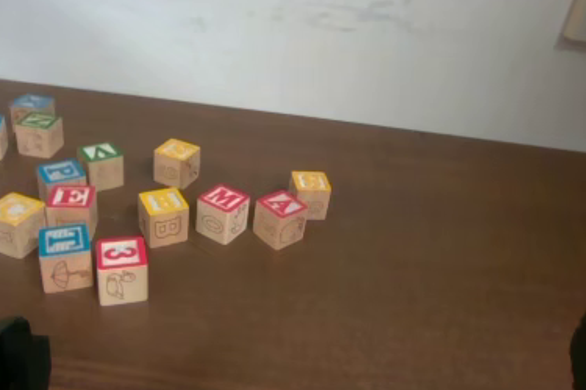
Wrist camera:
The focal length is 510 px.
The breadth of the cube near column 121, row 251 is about 3.0 cm.
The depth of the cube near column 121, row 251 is 32.5 cm.
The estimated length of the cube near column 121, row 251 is 4.2 cm.
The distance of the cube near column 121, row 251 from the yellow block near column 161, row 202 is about 6.5 cm.
